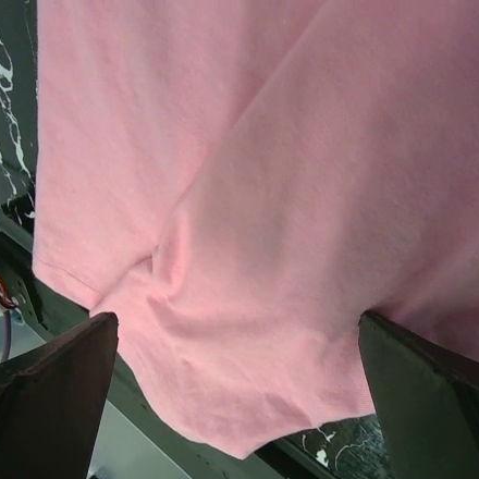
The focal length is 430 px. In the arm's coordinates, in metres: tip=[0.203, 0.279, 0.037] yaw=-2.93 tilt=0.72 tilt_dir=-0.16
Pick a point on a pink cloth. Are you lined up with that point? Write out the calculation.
Pink cloth: at (266, 171)
Spot straight below the gripper: (273, 290)
Offset right in the picture ≈ -0.005 m
Offset up in the picture ≈ 0.047 m
Picture right, in the arm's axes = (cos(yaw), sin(yaw)) = (cos(-2.93), sin(-2.93)) = (-0.978, -0.210)
Picture up, in the arm's axes = (-sin(yaw), cos(yaw)) = (0.210, -0.978)
Move = offset right · picture right + offset up · picture up = -0.005 · (-0.978, -0.210) + 0.047 · (0.210, -0.978) = (0.015, -0.045) m
Goal = tip + move = (0.203, 0.279) + (0.015, -0.045) = (0.218, 0.234) m
Distance to move = √(0.015² + (-0.045)²) = 0.047 m
Lined up (within 0.02 m)? 0.047 ≥ 0.02, so no
